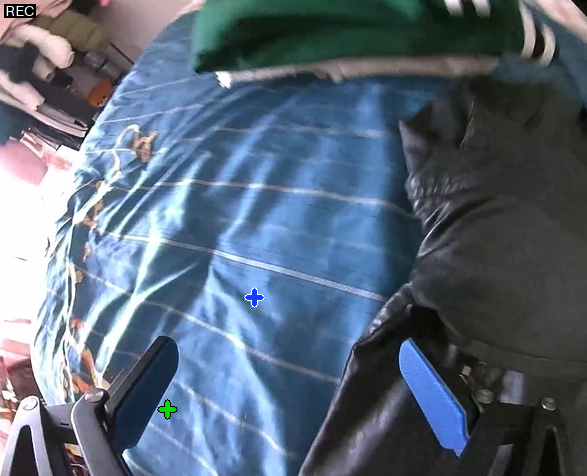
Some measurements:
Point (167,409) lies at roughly 20 cm from the camera.
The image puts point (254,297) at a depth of 21 cm.
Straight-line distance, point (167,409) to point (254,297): 15 cm.
